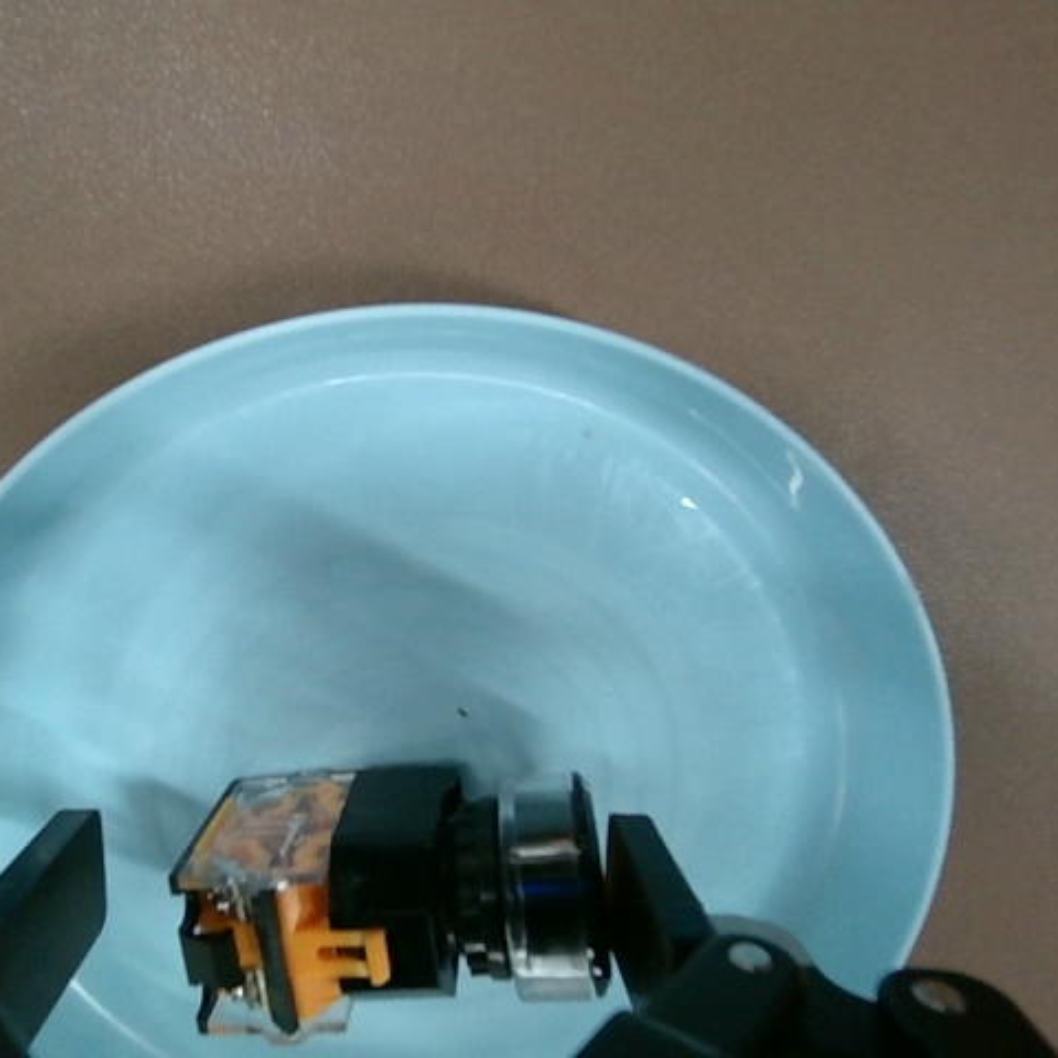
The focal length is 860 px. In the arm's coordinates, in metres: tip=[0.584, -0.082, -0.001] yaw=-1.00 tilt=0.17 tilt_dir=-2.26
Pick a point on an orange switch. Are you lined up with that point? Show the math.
Orange switch: at (389, 895)
Spot straight below the gripper: (354, 861)
Gap right in the picture ≈ 0.006 m
Gap up in the picture ≈ 0.015 m (measured parallel to the ground, though from here the point appears below the landing spot)
Picture right, in the arm's axes = (cos(yaw), sin(yaw)) = (cos(-1.00), sin(-1.00)) = (0.540, -0.841)
Picture up, in the arm's axes = (-sin(yaw), cos(yaw)) = (0.841, 0.540)
Move = gap right * picture right + gap up * picture up = 0.006 * (0.540, -0.841) + 0.015 * (0.841, 0.540) = (0.016, 0.003) m
Goal = tip + move = (0.584, -0.082) + (0.016, 0.003) = (0.600, -0.079) m
Distance to move = sqrt(0.016^2 + 0.003^2) = 0.016 m
Lined up (within 0.02 m)? 0.016 < 0.02, so yes
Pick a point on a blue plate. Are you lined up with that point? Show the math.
Blue plate: at (404, 530)
Spot straight below the gripper: (354, 861)
Gap right in the picture ≈ 0.011 m
Gap up in the picture ≈ 0.065 m
Picture right, in the arm's axes = (cos(yaw), sin(yaw)) = (cos(-1.00), sin(-1.00)) = (0.540, -0.841)
Picture up, in the arm's axes = (-sin(yaw), cos(yaw)) = (0.841, 0.540)
Move = gap right * picture right + gap up * picture up = 0.011 * (0.540, -0.841) + 0.065 * (0.841, 0.540) = (0.061, 0.026) m
Goal = tip + move = (0.584, -0.082) + (0.061, 0.026) = (0.645, -0.056) m
Distance to move = sqrt(0.061^2 + 0.026^2) = 0.066 m
Lined up (within 0.02 m)? 0.066 >= 0.02, so no
